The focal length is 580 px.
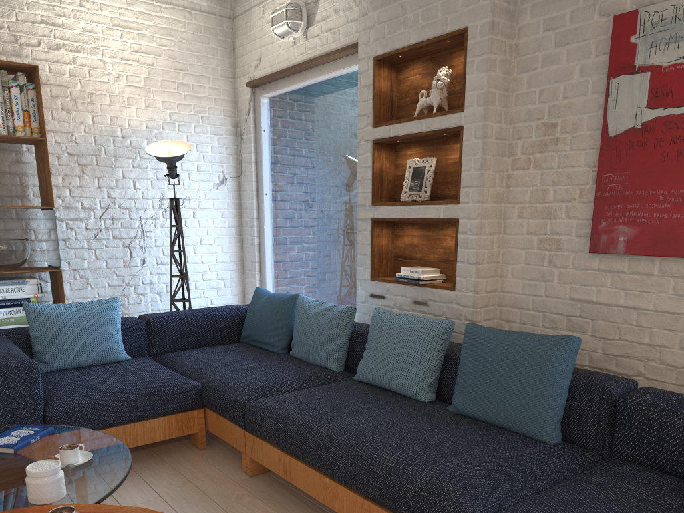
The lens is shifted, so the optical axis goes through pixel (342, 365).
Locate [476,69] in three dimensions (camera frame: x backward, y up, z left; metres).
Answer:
(-2.76, 1.40, -0.64)

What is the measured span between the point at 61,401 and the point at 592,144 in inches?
107

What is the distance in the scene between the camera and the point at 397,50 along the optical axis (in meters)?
3.13

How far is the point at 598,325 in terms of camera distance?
8.70 feet

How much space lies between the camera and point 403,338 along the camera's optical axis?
2.82 m

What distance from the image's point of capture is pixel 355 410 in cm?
260

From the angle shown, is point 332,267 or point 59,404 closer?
point 59,404

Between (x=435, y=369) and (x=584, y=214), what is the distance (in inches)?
37.9

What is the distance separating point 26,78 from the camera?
3.86 metres

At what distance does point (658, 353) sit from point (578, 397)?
49 cm

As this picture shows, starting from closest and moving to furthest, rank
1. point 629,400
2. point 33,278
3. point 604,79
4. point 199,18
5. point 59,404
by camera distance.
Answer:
point 629,400 < point 604,79 < point 59,404 < point 33,278 < point 199,18

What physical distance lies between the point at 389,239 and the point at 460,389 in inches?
54.6

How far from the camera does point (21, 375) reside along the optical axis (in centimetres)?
262

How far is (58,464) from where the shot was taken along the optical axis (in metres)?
1.82

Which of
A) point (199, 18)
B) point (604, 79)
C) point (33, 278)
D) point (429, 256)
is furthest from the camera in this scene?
point (199, 18)

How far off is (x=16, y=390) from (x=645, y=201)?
282 centimetres

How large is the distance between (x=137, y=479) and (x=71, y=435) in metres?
0.62

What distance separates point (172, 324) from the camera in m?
3.84

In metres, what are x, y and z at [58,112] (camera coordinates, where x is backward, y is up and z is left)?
(-4.08, 1.77, 1.99)

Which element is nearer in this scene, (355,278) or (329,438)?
(329,438)

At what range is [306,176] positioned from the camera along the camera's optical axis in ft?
14.5

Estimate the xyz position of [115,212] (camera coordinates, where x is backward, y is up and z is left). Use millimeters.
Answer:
(-4440, 1166, 1729)

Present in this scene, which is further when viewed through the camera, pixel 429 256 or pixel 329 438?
pixel 429 256
